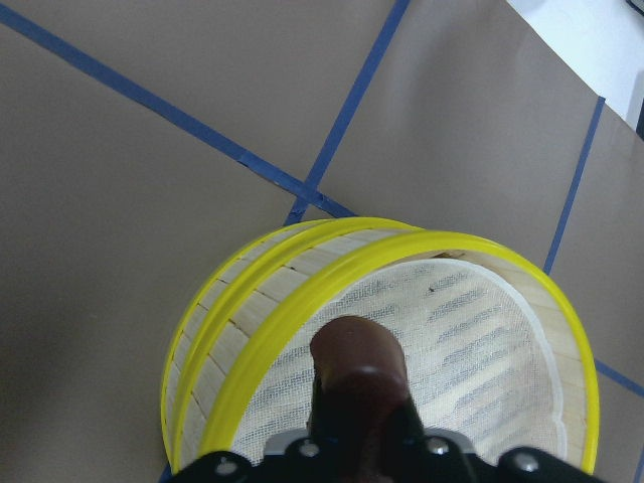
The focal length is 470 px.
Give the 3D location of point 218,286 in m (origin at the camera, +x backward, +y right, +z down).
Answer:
(-0.262, -0.060, 0.026)

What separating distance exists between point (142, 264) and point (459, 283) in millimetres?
181

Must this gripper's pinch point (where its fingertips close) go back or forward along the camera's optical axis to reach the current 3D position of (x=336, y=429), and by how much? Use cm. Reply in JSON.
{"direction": "back", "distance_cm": 3.3}

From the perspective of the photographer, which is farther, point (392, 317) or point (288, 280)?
point (392, 317)

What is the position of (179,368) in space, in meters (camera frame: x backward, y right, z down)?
(-0.249, -0.079, 0.069)

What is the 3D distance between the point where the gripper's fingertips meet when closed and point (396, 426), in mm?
32

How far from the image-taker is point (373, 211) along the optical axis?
34.4 cm

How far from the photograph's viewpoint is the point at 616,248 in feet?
1.544

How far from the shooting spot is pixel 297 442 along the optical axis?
0.381 feet

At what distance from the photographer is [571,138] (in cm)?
43.7

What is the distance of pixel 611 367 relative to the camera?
0.471 meters

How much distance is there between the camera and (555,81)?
42.6 centimetres

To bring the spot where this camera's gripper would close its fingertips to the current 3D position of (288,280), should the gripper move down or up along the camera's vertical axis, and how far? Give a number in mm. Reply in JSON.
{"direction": "up", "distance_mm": 41}

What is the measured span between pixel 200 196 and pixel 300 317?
13.5 centimetres

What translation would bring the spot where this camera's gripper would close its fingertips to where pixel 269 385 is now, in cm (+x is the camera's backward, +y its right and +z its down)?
(-5.4, -3.8, 0.9)

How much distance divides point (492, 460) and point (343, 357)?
0.186m

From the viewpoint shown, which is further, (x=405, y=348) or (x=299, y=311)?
(x=405, y=348)

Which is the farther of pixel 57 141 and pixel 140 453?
pixel 140 453

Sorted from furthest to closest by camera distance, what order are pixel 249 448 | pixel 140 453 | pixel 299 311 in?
pixel 140 453 → pixel 249 448 → pixel 299 311

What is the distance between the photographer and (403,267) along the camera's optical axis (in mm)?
236

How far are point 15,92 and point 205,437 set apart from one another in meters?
0.204

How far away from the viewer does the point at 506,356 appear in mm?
275

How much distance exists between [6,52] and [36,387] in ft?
0.584

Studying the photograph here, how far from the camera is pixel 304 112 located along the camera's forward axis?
1.037ft

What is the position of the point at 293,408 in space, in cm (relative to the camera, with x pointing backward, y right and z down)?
(-22.0, -1.6, 7.9)

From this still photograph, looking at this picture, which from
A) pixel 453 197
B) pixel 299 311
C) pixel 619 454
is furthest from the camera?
pixel 619 454

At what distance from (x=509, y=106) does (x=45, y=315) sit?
1.238ft
